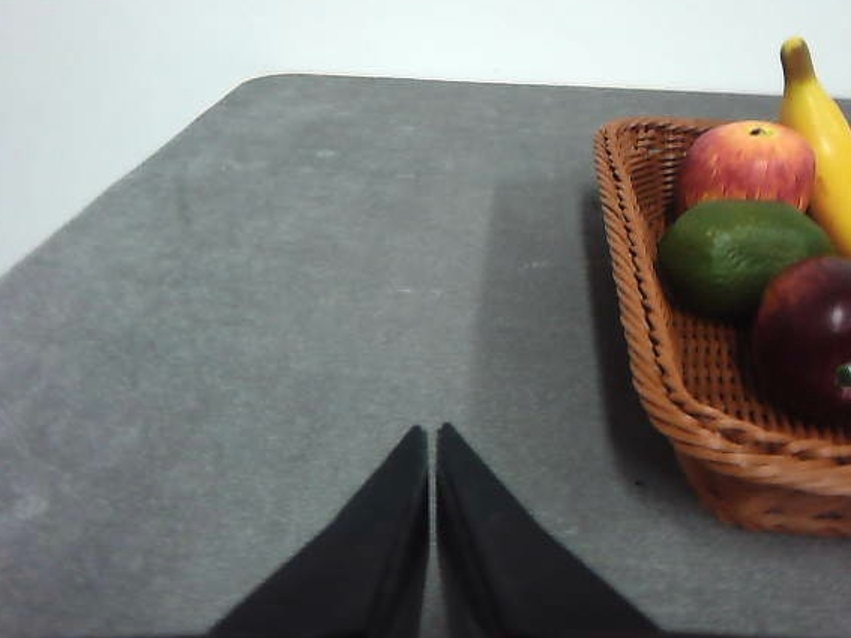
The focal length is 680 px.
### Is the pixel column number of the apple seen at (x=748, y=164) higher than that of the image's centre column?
yes

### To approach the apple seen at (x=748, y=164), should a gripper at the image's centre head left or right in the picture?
right

